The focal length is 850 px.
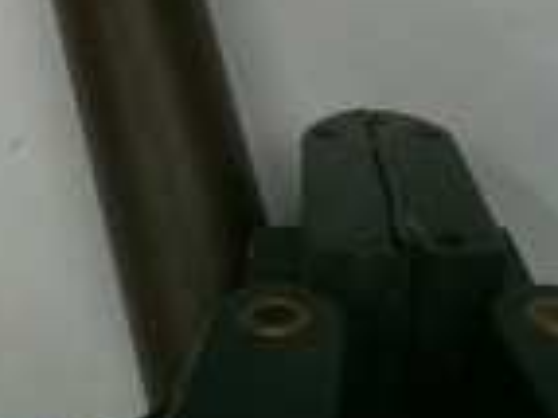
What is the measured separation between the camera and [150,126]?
0.285 feet

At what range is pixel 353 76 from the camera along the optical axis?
116 millimetres

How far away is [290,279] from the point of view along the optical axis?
8.3 centimetres

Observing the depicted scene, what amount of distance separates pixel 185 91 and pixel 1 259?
0.04 metres

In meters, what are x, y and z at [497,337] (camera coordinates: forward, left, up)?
(0.071, -0.018, -0.011)

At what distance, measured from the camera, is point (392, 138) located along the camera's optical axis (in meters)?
0.09

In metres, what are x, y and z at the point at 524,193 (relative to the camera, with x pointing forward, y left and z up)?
(0.115, -0.034, 0.002)

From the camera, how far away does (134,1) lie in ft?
0.29

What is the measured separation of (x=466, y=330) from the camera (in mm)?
77

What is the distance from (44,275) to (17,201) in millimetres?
11

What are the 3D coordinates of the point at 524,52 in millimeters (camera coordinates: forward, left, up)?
(116, -35, 22)

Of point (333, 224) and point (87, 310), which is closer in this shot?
point (333, 224)

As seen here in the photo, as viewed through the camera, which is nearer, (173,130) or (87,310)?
(173,130)

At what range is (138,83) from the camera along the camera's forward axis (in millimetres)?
87

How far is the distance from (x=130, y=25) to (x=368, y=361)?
1.62 inches

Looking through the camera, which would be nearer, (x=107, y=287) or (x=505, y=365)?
(x=505, y=365)

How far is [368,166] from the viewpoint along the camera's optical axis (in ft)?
0.29

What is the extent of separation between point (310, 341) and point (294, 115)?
0.05 m

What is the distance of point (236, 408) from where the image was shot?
6.2cm

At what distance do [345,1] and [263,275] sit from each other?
5.1cm

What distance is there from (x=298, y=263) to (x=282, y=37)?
0.144 ft
